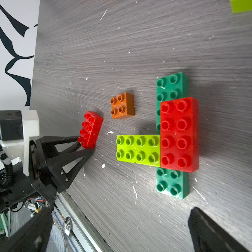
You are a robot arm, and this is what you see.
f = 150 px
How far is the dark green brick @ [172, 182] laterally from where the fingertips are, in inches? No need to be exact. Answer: right 2
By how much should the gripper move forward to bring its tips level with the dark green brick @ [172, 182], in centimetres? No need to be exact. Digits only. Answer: 6
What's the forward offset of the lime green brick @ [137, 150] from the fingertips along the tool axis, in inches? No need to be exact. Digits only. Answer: 3
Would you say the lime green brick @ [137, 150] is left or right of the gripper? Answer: right
